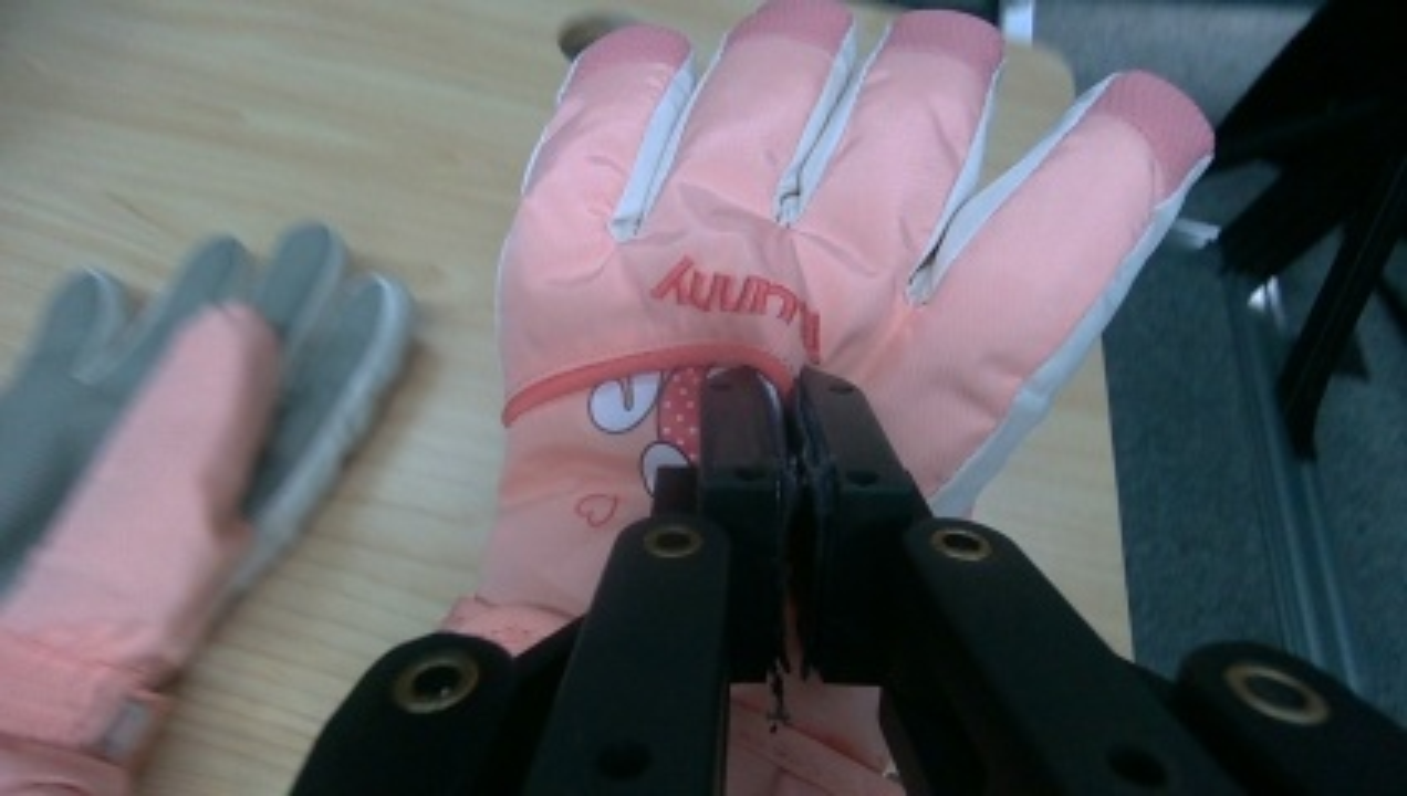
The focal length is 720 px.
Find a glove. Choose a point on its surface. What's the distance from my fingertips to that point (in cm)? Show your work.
Where the fingertips would meet: at (759, 439), depth ~ 11.2 cm
Glove: at (758, 230), depth ~ 13.7 cm
Ahead = object depth - fingertip depth = 13.7 - 11.2 = 2.5 cm
Right of the fingertips ~ 0.2 cm
Down from the fingertips ~ -3.8 cm
Distance = sqrt(ahead**2 + right**2 + down**2) = sqrt(2.5**2 + 0.2**2 + (-3.8)**2) = 4.6 cm
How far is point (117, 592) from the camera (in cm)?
17.7
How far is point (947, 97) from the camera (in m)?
0.156
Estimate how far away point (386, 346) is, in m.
0.239
